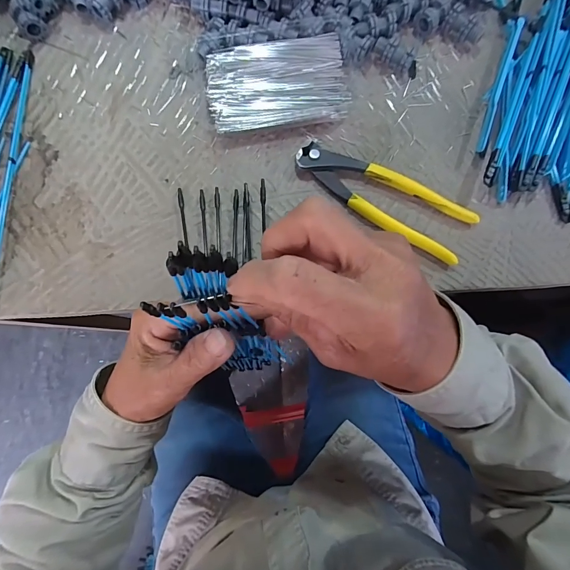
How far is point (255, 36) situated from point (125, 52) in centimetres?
13.4

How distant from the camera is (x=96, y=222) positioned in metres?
0.317

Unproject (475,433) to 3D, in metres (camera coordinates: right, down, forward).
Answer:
(0.117, 0.091, 0.215)

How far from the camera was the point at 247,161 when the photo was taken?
12.91 inches

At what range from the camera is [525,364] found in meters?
0.215

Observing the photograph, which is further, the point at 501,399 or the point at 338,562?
the point at 338,562

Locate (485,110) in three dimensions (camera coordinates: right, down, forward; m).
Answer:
(0.188, -0.164, 0.330)

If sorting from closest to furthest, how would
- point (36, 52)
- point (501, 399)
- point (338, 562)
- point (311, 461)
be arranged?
point (501, 399) → point (338, 562) → point (36, 52) → point (311, 461)

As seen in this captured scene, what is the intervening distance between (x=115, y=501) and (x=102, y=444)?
49 millimetres

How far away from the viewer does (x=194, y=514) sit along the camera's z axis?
1.408 ft

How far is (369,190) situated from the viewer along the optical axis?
321 mm

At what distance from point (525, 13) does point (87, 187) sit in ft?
1.477

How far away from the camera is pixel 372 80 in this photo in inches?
13.45

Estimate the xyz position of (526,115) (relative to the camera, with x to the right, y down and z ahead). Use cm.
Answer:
(21.7, -15.2, 31.5)

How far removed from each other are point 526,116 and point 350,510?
39.4 centimetres

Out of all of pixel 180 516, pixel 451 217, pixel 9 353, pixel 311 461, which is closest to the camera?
pixel 451 217

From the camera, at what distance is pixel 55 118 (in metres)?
0.336

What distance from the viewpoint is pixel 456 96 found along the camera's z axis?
1.104 ft

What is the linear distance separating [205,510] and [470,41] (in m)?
0.594

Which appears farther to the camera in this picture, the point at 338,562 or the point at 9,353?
the point at 9,353

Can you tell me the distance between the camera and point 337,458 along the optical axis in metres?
0.459

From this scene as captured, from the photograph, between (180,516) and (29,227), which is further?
(180,516)

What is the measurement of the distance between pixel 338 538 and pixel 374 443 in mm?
179
